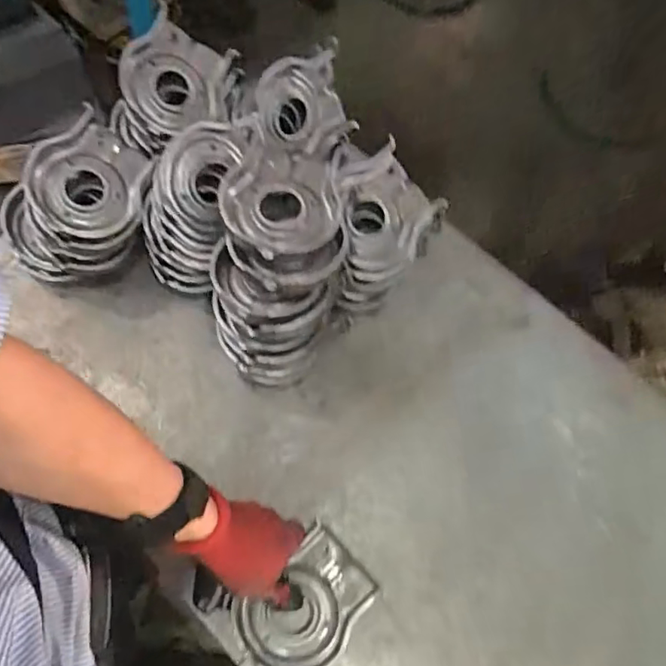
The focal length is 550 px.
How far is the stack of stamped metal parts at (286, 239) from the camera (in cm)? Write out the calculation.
Edge pixels: (289, 145), (265, 388)
Actual size: about 24.4 cm
Apparent size = sqrt((289 - 265)^2 + (388 - 145)^2) = 244 px
Depth = focal length * actual size / apparent size = 550 * 24.4 / 244 = 55.0 cm
